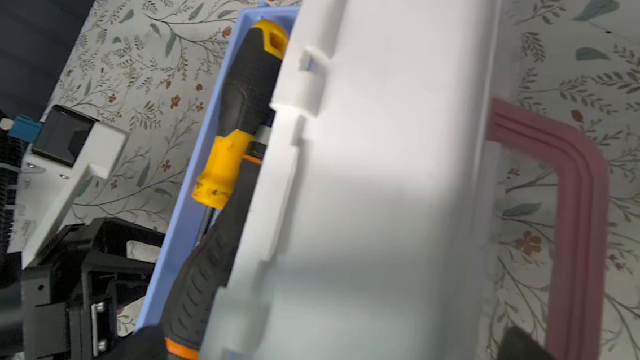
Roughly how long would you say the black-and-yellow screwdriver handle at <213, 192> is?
9.4 centimeters.
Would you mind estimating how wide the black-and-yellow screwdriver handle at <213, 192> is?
2.3 centimeters.
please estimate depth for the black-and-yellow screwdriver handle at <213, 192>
18.1 centimeters.
